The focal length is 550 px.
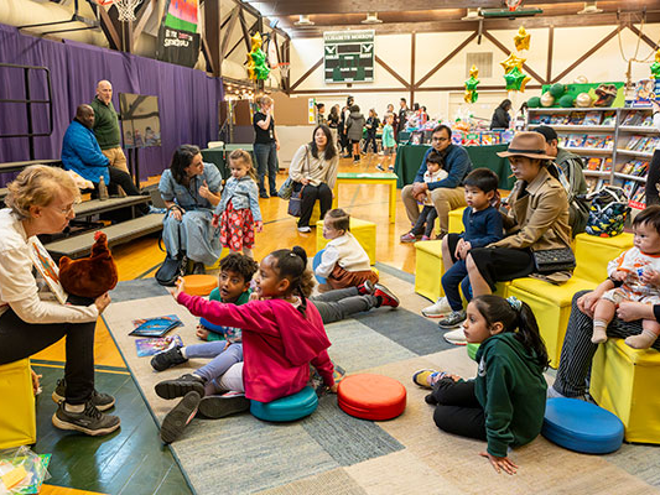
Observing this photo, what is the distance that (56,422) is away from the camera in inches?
93.0

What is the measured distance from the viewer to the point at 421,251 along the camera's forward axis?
417 centimetres

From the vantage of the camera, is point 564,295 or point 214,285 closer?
point 564,295

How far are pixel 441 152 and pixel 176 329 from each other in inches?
132

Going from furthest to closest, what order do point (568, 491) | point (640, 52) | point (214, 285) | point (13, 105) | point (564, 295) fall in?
point (640, 52), point (13, 105), point (214, 285), point (564, 295), point (568, 491)

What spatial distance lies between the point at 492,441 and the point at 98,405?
1.73 meters

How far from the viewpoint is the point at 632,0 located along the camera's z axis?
623 inches

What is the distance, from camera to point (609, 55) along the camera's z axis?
18.2 meters

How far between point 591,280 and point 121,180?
5.11m

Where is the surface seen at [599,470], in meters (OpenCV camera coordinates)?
(1.02, 0.84, 2.04)

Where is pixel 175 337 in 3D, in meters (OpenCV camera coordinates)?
(-0.93, 0.54, 3.32)

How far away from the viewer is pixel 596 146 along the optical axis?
25.1 feet

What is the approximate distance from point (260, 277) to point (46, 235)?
3312 mm

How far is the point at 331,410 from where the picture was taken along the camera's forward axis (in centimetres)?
253

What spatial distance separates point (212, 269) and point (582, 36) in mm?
18127

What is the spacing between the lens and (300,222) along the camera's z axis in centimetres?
644

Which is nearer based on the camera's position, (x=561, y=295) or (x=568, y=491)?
(x=568, y=491)

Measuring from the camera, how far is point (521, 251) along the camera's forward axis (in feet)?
10.6

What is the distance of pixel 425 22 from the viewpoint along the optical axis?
1960cm

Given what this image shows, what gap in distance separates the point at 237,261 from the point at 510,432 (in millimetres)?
1562

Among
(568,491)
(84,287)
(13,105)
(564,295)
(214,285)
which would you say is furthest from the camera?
(13,105)

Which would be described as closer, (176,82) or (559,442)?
(559,442)

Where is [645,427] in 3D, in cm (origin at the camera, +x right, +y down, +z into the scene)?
(130, 74, 222)
